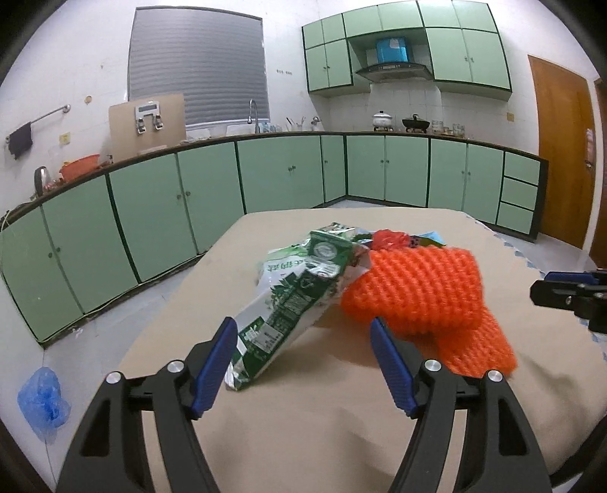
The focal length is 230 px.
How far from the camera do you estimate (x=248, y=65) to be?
167.5cm

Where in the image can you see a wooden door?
(562, 152)

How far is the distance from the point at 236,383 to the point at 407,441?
12.9 cm

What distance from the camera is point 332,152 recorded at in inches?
85.43

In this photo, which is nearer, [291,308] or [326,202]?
[291,308]

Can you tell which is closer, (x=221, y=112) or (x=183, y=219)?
(x=183, y=219)

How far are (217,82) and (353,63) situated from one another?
4.902 feet

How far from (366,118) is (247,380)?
305.6 centimetres

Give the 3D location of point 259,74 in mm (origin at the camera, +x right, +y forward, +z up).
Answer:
(-461, 1812, 1889)

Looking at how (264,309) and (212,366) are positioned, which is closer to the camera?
(212,366)

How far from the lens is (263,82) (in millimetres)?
1884

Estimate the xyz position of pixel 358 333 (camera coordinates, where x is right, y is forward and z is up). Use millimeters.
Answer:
(49, 197, -68)

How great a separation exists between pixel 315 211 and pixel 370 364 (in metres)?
0.415

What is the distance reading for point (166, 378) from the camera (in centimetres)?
6.1

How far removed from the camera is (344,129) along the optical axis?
2711mm

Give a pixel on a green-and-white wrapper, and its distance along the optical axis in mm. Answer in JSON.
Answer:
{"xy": [281, 307], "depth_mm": 149}

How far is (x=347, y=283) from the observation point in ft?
0.537

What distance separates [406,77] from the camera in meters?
1.800

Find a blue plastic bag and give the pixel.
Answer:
[44,402]

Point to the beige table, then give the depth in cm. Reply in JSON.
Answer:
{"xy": [323, 417], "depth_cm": 12.8}

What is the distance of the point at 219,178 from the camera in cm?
139.0
